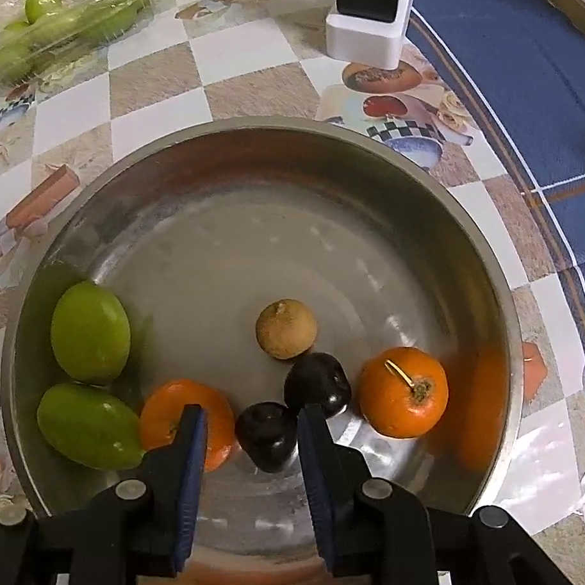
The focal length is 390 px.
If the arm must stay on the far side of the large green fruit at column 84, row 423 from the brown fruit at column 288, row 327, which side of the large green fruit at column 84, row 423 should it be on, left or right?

Left

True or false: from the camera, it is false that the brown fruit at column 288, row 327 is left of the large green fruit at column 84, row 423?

True

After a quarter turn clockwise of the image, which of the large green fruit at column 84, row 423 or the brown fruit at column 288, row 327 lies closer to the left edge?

The large green fruit

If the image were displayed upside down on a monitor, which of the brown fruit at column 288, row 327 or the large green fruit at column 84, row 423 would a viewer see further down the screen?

The brown fruit

